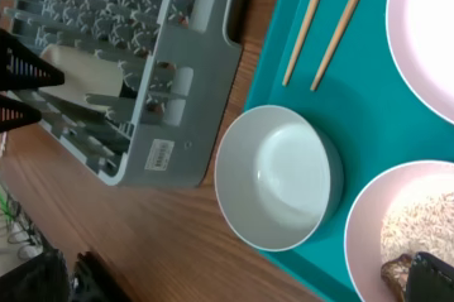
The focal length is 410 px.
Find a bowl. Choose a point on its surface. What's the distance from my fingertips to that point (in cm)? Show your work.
Where the fingertips would meet: at (234, 274), depth ≈ 9.5 cm
Bowl: at (280, 168), depth ≈ 38.5 cm
Forward = object depth - fingertip depth = 38.5 - 9.5 = 29.0 cm
Right of the fingertips ≈ 4.2 cm
Down from the fingertips ≈ 0.8 cm
Total distance = √(forward² + right² + down²) = √(29.0² + 4.2² + 0.8²) = 29.3 cm
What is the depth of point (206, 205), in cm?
45.4
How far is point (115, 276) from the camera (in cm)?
56.1
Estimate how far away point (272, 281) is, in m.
0.390
